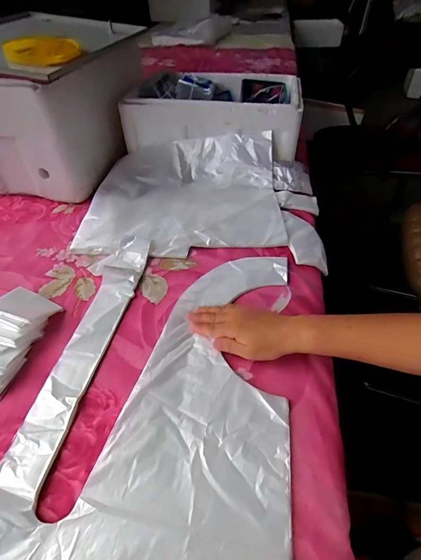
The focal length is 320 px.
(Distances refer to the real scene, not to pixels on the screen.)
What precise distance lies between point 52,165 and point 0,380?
0.416 m

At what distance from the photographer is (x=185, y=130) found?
2.279 ft

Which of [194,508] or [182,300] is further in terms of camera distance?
[182,300]

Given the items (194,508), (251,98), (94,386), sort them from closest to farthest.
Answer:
(194,508) → (94,386) → (251,98)

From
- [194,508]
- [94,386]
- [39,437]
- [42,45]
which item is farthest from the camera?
[42,45]

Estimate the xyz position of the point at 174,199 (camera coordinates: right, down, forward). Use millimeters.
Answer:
(-73, -166, 663)

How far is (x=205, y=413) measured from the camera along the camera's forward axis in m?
0.389

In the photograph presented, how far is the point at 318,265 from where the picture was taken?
556 mm

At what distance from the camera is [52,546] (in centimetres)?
30.5

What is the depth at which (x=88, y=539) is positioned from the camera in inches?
12.17

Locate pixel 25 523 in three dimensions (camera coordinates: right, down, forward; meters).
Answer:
(-0.180, 0.237, 0.314)

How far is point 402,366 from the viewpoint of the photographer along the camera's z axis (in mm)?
375

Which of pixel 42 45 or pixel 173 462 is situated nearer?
pixel 173 462

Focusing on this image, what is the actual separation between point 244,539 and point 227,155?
0.642 metres

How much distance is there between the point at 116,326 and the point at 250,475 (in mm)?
265

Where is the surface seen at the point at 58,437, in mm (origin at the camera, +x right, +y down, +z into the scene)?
(-176, 182, 372)

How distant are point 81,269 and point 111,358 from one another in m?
0.194

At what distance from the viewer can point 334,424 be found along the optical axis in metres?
0.383

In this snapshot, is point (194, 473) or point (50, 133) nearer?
point (194, 473)

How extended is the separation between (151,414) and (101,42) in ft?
2.825

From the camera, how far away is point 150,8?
6.598ft

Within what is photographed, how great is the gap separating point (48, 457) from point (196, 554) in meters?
0.187

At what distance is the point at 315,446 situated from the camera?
365 millimetres
